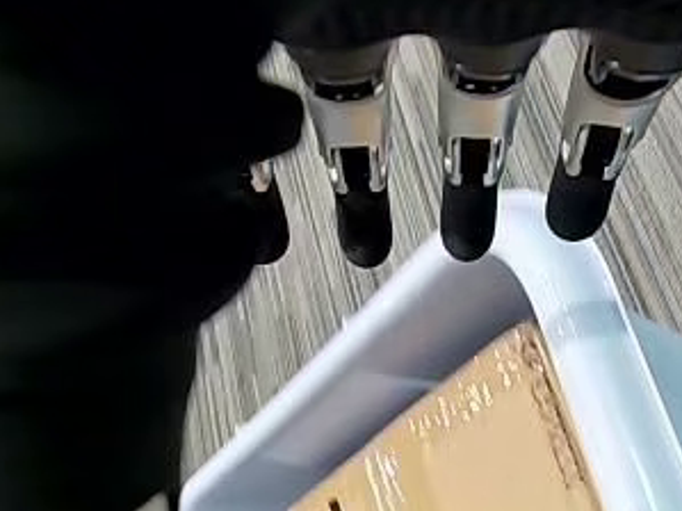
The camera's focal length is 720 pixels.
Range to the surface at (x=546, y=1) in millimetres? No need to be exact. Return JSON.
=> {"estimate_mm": 75}
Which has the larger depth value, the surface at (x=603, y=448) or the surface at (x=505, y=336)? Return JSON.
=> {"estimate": "surface at (x=505, y=336)"}
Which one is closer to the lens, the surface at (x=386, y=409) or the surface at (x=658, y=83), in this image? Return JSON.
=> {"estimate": "surface at (x=658, y=83)"}
